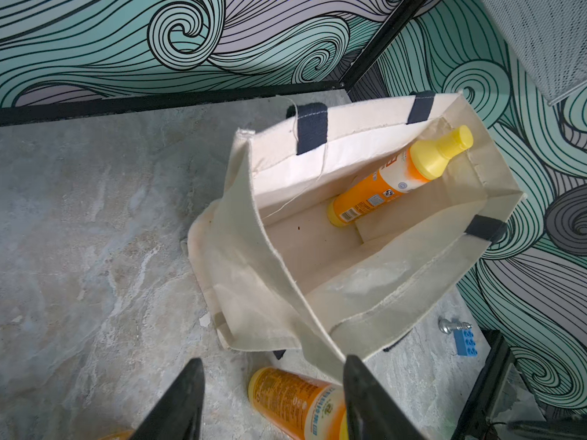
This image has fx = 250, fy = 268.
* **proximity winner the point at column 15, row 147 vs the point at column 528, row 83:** point at column 15, row 147
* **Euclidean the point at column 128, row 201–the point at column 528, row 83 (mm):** 716
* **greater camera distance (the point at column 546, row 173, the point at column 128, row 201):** point at column 546, row 173
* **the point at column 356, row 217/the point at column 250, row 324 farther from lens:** point at column 356, row 217
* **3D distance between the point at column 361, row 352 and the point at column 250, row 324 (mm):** 125
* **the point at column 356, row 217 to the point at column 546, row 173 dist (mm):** 385
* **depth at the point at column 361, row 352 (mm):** 146
